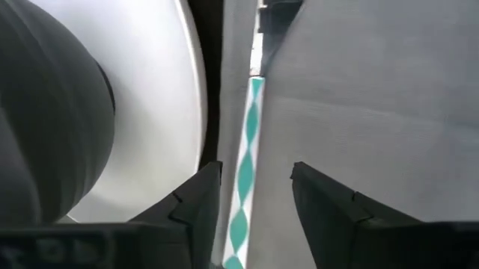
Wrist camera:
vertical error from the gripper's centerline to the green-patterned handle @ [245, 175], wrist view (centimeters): down by 1.5
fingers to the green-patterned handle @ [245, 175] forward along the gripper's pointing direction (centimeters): 2.6
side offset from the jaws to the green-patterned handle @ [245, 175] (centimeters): left by 0.7
